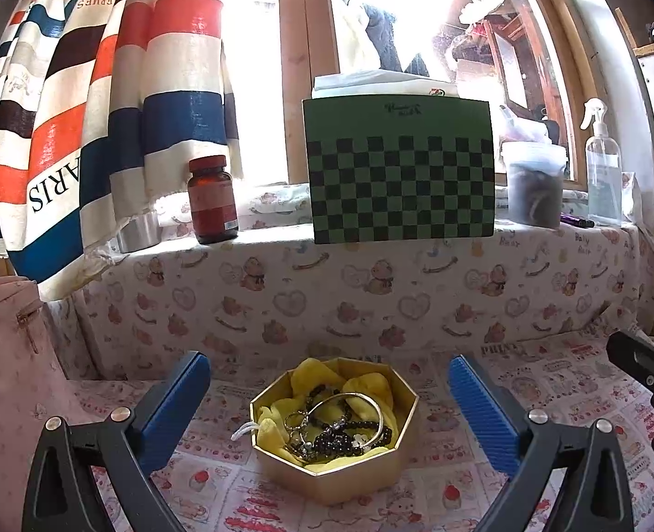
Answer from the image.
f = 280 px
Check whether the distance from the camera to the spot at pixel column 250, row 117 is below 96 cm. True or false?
True

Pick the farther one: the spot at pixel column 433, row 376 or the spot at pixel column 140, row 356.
spot at pixel column 140, row 356

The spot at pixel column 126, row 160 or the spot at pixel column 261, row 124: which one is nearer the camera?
spot at pixel column 126, row 160

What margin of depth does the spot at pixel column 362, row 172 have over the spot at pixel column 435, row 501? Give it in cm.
10.7

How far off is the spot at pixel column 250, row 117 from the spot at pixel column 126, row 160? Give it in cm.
24.4

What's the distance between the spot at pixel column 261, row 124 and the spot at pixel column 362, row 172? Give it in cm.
26.7

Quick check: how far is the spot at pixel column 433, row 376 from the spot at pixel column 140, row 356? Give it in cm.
40.1

